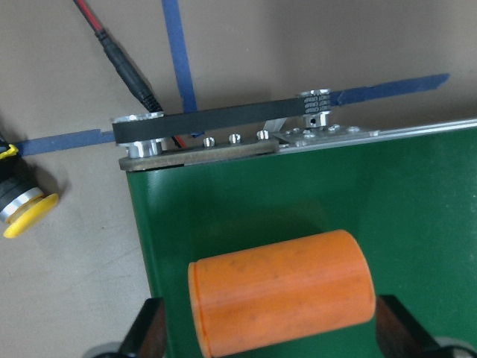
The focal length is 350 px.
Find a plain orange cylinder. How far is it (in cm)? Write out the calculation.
Location: (279, 292)
Endpoints: (192, 312), (369, 272)
Apparent span = √((369 − 192)² + (312 − 272)²) = 181 px
Actual span ≈ 8.2 cm
Depth = focal length × actual span ÷ apparent span = 350 × 8.2 ÷ 181 = 15.9 cm
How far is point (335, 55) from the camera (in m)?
0.24
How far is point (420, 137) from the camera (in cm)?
18.3
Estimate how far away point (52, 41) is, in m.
0.22
